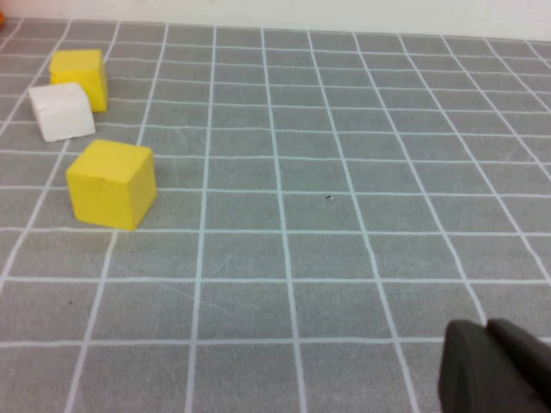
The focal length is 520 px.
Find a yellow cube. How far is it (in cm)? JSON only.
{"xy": [112, 176], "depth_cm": 28.2}
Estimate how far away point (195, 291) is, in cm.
27.1
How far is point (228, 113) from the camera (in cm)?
41.7
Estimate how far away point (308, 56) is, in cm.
51.3
